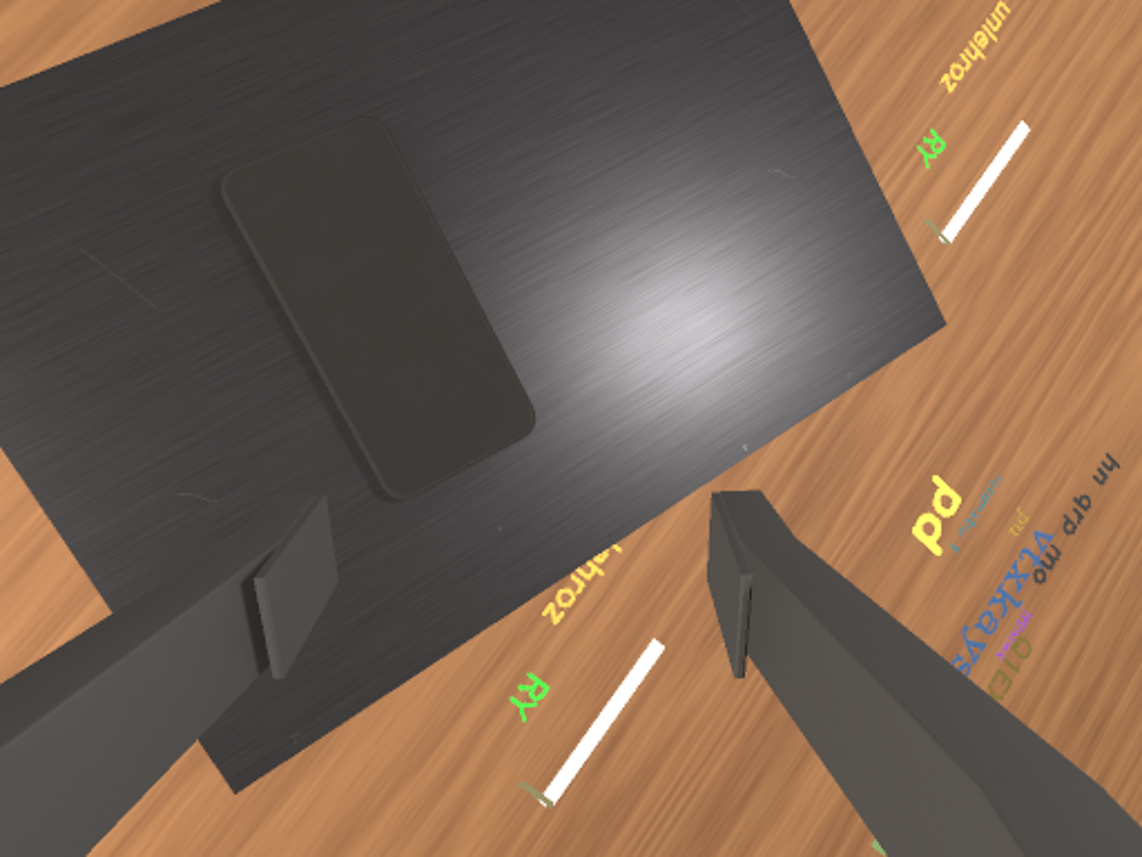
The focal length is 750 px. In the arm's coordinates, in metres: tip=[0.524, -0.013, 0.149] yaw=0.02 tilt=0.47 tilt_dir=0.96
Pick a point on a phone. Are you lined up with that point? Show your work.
Phone: pixel (380, 304)
Spot straight below the gripper: (443, 488)
Gap right in the image: about -0.025 m
Gap up in the image: about 0.076 m
Image right, in the arm's axes = (cos(yaw), sin(yaw)) = (cos(0.02), sin(0.02)) = (1.000, 0.020)
Image up, in the arm's axes = (-sin(yaw), cos(yaw)) = (-0.020, 1.000)
Move = gap right * image right + gap up * image up = -0.025 * (1.000, 0.020) + 0.076 * (-0.020, 1.000) = (-0.027, 0.075) m
Target = tip + move = (0.524, -0.013) + (-0.027, 0.075) = (0.497, 0.062) m
Length of the move = sqrt((-0.027)^2 + 0.075^2) = 0.080 m
Lined up (within 0.02 m)? 0.080 >= 0.02, so no
